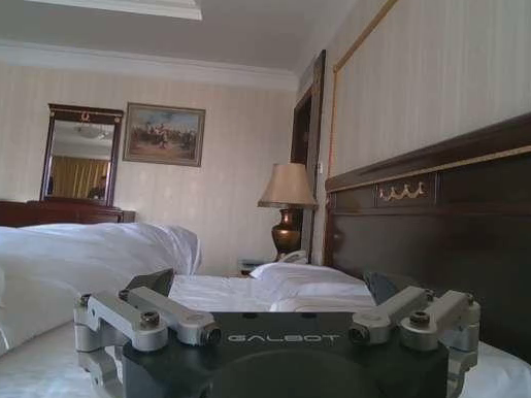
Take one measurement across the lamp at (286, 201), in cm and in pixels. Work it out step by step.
True span ≈ 56.4 cm
Edge pixels: (274, 164), (300, 242)
Span in the image = √((300 - 274)² + (242 - 164)²) = 82 px
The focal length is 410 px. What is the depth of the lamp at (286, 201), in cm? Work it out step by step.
Depth = focal length × true span / span in the image = 410 × 56.4 / 82 = 282.0 cm
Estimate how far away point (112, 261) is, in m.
1.39
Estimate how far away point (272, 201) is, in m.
2.70
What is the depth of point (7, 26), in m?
3.55
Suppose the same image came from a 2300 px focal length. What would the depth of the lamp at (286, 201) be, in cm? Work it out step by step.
Depth = focal length × true span / span in the image = 2300 × 56.4 / 82 = 1582.0 cm
